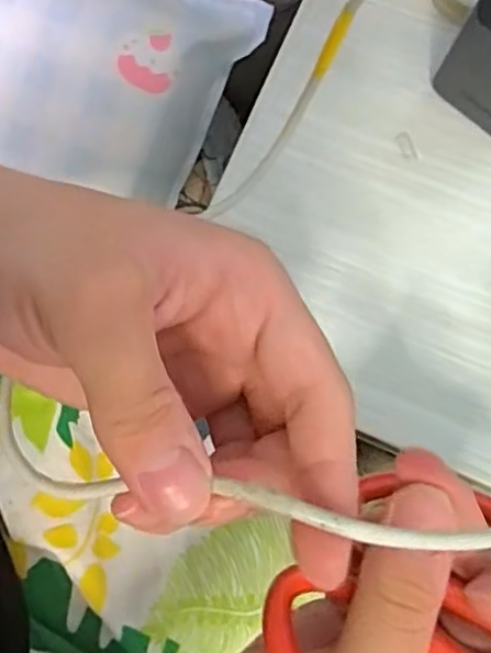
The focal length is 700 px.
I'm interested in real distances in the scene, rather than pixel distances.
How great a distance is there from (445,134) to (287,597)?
24.6 centimetres

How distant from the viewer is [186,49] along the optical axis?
38.1 centimetres

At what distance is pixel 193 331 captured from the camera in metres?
0.20

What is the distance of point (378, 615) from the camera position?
0.20 meters

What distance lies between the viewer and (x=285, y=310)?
190 millimetres

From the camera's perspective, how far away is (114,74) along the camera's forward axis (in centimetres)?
37.9

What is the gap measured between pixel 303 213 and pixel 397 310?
0.217 ft

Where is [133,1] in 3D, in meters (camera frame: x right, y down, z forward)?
(-0.065, -0.188, 0.381)

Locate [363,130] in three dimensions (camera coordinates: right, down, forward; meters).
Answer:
(0.062, -0.104, 0.361)

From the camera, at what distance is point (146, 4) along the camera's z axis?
0.38 metres

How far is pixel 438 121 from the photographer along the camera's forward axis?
0.36m

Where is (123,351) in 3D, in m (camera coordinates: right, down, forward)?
(-0.028, 0.005, 0.160)

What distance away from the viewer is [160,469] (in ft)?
0.56

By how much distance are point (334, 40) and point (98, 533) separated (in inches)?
10.63

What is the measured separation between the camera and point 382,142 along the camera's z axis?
360 mm

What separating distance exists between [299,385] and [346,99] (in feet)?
0.74
